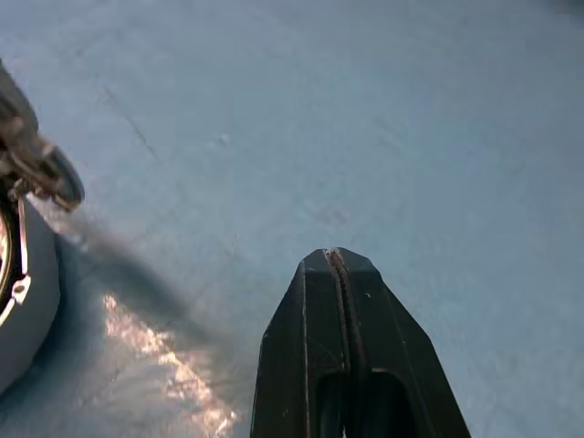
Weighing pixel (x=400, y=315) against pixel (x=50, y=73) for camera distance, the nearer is pixel (x=400, y=315).
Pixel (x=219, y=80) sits 204 mm from the camera.
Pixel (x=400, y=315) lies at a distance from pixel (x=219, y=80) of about 177 mm.
